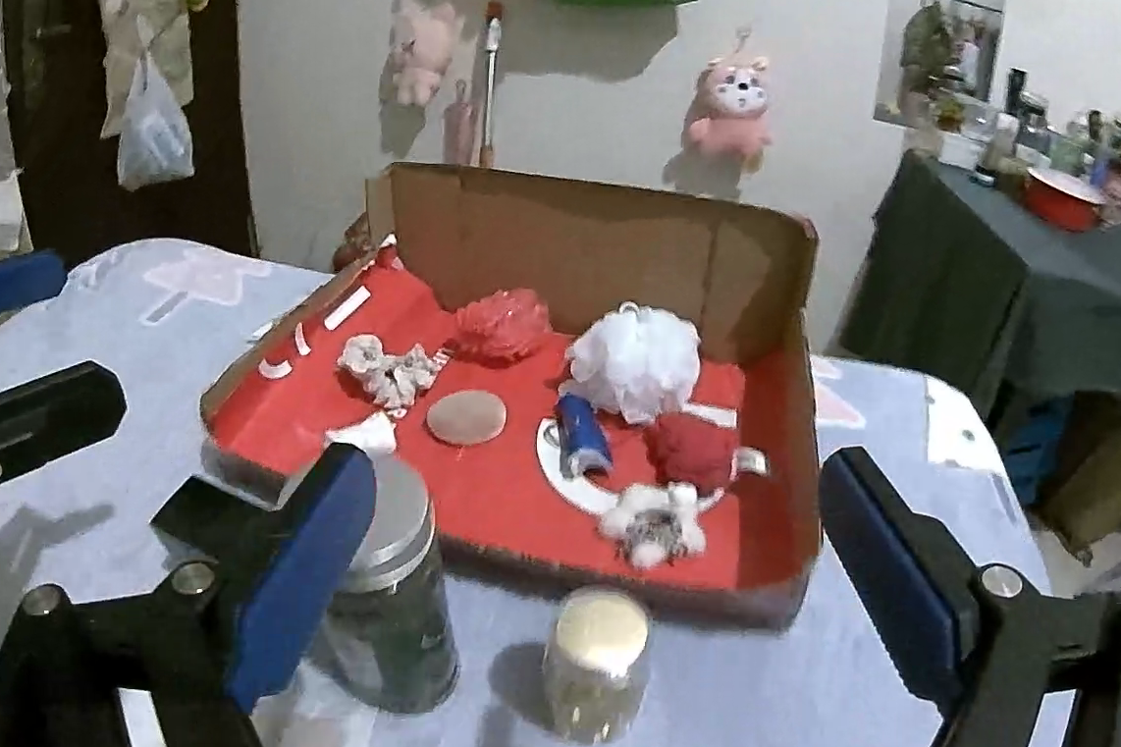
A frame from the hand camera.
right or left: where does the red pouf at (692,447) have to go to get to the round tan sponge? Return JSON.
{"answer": "left"}
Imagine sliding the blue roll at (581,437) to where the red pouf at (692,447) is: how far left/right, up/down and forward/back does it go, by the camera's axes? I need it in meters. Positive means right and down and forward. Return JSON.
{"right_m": 0.069, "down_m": 0.005, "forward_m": -0.011}
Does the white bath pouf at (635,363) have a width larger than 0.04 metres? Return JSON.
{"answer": true}
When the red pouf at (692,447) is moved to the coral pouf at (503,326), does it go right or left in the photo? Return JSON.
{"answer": "left"}
